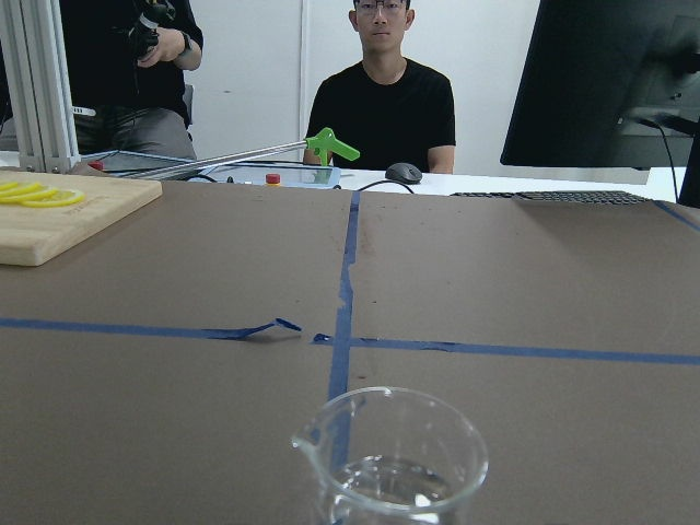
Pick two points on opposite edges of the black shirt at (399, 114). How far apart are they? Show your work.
Real size ≈ 46.9 cm
Edge pixels: (311, 113), (454, 116)
Size in the image = sqrt((454 - 311)^2 + (116 - 113)^2) = 143 px
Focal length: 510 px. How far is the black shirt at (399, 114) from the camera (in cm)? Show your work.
Depth = focal length * real size / size in the image = 510 * 46.9 / 143 = 167.3 cm
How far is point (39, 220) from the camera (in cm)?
44.4
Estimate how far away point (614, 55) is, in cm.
69.7
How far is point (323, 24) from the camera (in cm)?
236.1
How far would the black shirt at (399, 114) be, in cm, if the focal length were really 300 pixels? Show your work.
Depth = focal length * real size / size in the image = 300 * 46.9 / 143 = 98.4 cm
